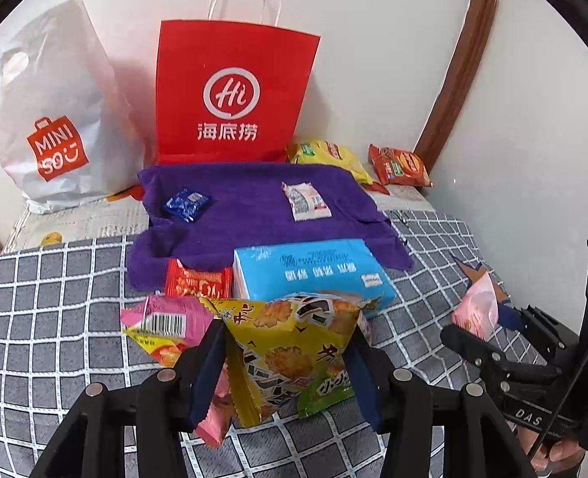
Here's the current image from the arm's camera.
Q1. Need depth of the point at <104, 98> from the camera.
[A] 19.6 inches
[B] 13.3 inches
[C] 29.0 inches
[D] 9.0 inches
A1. [D] 9.0 inches

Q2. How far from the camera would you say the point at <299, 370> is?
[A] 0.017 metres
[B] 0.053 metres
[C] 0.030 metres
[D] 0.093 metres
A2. [D] 0.093 metres

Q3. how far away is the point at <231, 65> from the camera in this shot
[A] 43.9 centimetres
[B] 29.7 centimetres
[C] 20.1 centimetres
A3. [B] 29.7 centimetres

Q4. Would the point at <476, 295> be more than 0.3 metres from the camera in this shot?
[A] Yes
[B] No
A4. [B] No

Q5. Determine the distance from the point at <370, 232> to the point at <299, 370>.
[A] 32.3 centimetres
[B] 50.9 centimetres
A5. [A] 32.3 centimetres

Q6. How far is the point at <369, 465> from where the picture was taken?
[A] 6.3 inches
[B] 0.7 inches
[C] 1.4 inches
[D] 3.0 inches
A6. [A] 6.3 inches

